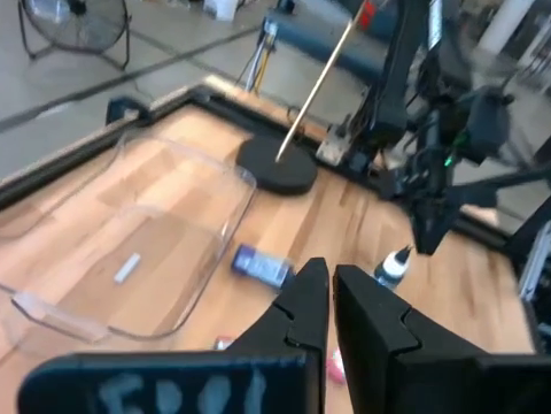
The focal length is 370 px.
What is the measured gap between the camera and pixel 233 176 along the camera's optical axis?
62.7cm

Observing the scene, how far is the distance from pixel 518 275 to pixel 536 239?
0.325ft

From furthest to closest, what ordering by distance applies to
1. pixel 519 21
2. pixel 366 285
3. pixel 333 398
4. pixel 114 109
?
pixel 519 21, pixel 114 109, pixel 333 398, pixel 366 285

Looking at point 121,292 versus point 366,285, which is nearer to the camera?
point 366,285

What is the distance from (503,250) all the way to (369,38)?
49.4 centimetres

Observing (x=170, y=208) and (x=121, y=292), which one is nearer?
(x=121, y=292)

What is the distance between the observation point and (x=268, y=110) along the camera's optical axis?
840 millimetres

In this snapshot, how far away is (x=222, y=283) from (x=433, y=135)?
1.130 ft

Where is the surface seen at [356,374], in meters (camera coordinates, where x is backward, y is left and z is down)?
(-0.078, -0.017, 0.036)

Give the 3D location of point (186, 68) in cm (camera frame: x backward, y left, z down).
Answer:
(-284.7, 66.4, -103.9)

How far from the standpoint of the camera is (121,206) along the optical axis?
0.507 metres

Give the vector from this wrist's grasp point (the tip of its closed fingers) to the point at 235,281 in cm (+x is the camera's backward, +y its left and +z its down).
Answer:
(-36.2, 6.6, 7.2)

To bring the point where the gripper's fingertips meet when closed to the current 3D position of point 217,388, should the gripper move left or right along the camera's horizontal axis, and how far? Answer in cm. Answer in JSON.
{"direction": "left", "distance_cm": 2.3}

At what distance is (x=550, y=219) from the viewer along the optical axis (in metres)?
0.545

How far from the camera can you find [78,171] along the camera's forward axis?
528 mm

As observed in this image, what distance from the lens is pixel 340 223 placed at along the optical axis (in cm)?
62.4

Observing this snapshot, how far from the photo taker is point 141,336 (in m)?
0.377

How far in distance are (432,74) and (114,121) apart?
53.0 centimetres

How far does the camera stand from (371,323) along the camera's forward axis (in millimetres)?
68

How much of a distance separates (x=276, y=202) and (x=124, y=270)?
263 millimetres

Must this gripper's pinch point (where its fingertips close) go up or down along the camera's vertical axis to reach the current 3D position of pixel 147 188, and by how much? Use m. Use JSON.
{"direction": "up", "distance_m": 0.048}

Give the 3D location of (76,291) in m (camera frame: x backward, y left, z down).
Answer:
(-0.397, 0.206, 0.088)

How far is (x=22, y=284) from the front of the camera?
0.384 metres

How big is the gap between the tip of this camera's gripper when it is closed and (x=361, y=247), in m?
0.502

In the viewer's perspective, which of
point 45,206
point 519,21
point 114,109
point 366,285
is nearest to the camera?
point 366,285

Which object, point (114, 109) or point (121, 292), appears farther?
point (114, 109)

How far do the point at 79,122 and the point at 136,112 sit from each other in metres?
1.577
